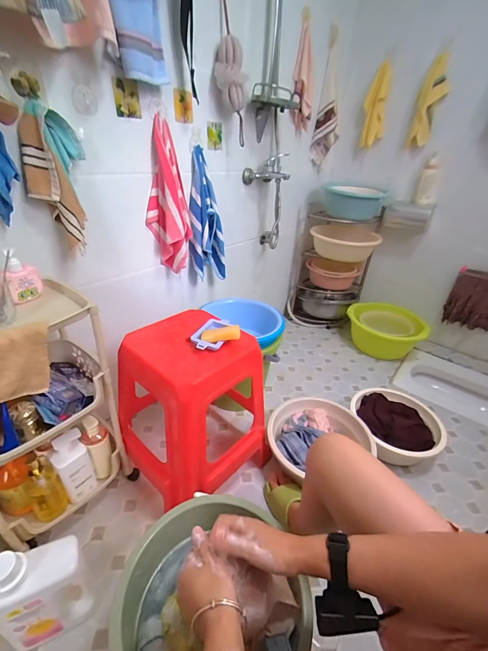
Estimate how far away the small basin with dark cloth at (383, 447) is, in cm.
113.6
